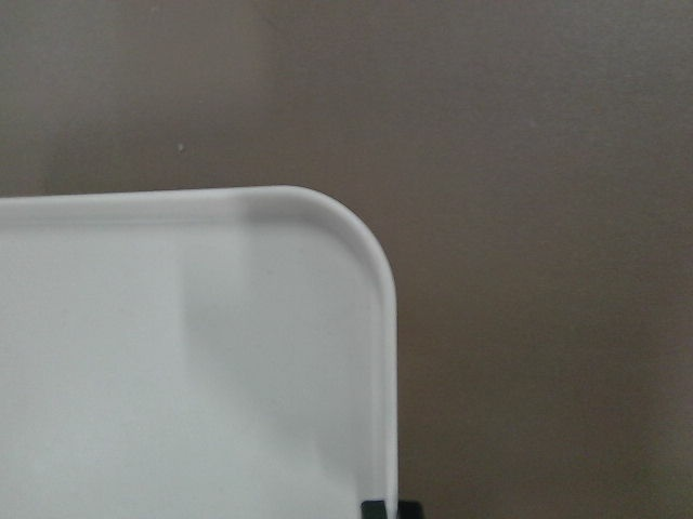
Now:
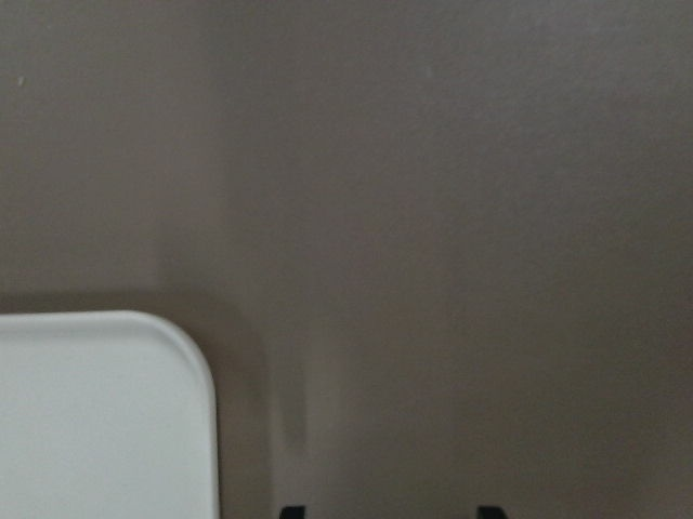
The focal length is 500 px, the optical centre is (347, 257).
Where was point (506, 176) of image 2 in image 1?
out of view
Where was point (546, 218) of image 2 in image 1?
out of view
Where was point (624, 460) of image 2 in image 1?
out of view
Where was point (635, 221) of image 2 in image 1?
out of view
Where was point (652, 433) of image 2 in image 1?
out of view
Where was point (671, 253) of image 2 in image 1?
out of view
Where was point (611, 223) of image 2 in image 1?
out of view
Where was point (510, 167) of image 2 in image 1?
out of view
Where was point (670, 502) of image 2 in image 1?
out of view
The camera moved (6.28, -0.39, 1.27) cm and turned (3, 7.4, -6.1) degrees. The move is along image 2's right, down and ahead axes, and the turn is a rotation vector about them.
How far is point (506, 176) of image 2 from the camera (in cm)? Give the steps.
Same point in image 1: out of view, so can't triangulate
Estimated depth ≈ 19.6 cm
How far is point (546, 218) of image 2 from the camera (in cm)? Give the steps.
Same point in image 1: out of view, so can't triangulate
Estimated depth ≈ 19.2 cm
